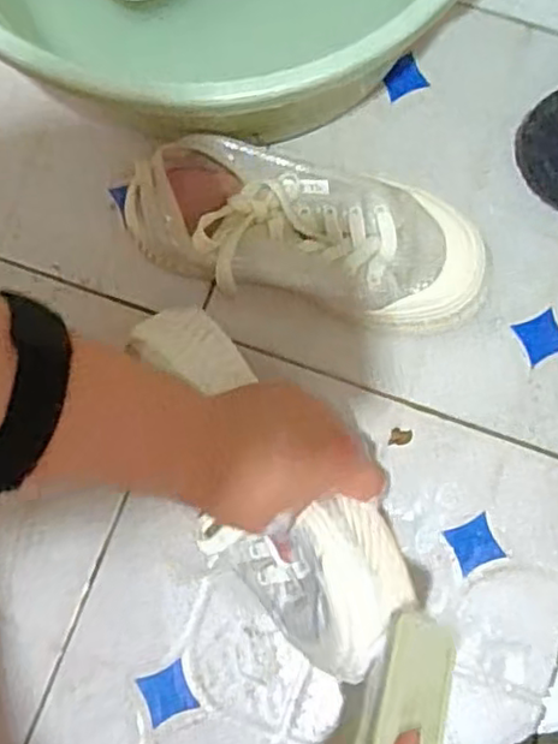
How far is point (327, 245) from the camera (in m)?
0.47
